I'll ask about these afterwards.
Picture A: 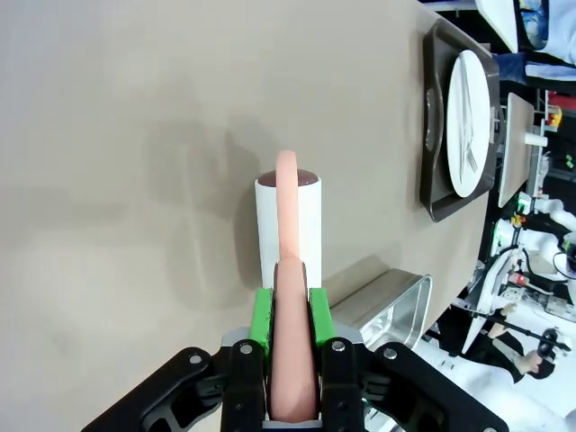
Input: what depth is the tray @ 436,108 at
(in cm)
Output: 38.9
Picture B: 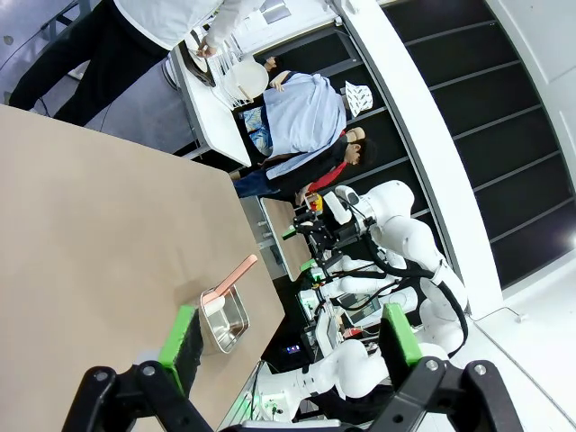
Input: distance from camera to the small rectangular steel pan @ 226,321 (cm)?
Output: 72.5
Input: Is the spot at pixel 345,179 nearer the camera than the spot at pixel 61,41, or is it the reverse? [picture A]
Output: spot at pixel 61,41
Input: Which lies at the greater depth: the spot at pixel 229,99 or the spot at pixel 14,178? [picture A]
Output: spot at pixel 229,99
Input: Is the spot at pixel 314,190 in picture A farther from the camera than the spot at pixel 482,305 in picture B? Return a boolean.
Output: False
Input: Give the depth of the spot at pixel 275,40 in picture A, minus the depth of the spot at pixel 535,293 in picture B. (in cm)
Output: -329.3
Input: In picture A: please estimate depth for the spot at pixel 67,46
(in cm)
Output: 13.0
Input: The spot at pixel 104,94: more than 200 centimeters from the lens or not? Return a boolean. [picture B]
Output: False
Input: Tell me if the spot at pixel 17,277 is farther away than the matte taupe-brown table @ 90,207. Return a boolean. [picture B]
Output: False
